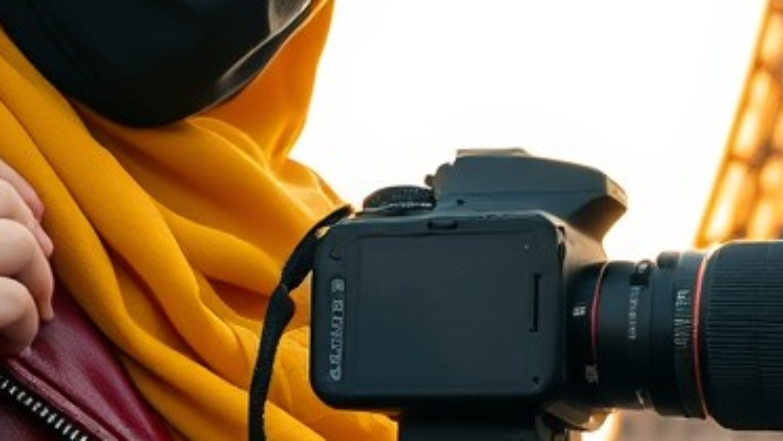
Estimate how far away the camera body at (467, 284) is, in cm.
120.5
